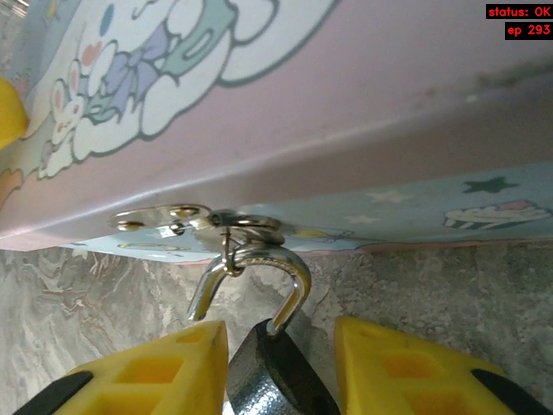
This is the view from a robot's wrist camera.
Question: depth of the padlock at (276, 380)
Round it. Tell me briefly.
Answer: From the lens, the padlock at (276, 380) is about 3 in away.

